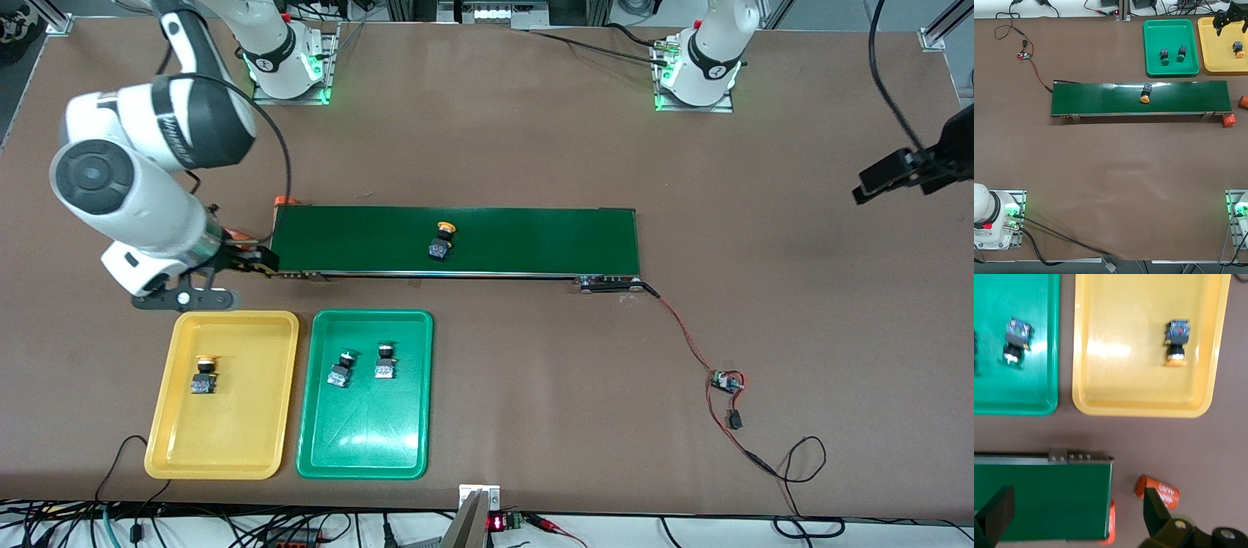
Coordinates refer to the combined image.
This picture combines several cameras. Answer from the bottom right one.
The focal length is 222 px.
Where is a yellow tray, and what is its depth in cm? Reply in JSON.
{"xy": [1140, 408], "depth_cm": 41.6}
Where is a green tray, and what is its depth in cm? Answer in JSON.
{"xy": [986, 402], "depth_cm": 40.1}
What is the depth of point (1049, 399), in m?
0.401
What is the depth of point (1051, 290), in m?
0.363
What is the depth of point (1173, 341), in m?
0.388
